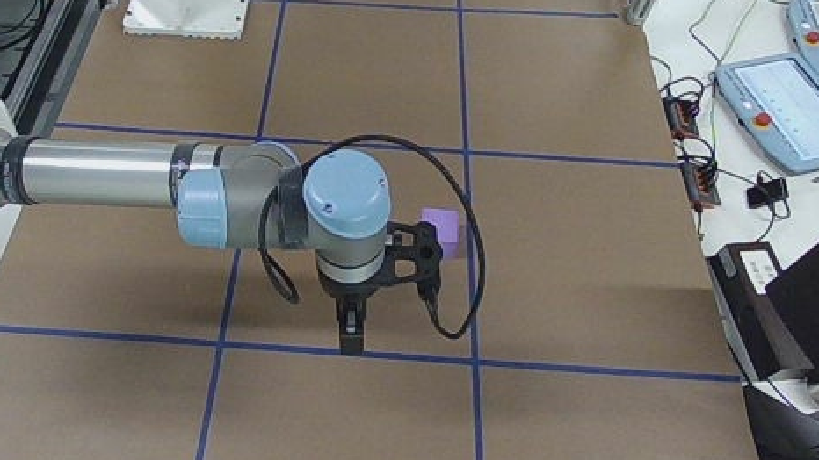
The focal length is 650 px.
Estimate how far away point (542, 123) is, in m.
1.27
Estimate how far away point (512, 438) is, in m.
0.94
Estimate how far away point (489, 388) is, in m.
0.98
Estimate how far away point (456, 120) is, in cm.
127.9
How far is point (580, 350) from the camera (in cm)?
101.4
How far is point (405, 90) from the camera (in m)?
1.32
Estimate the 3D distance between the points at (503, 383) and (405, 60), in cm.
68.5
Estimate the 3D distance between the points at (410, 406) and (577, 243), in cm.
41.0
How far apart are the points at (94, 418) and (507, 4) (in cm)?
115.9
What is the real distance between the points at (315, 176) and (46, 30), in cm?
222.2
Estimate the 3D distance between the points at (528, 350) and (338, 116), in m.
0.56
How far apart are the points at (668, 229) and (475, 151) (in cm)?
36.1
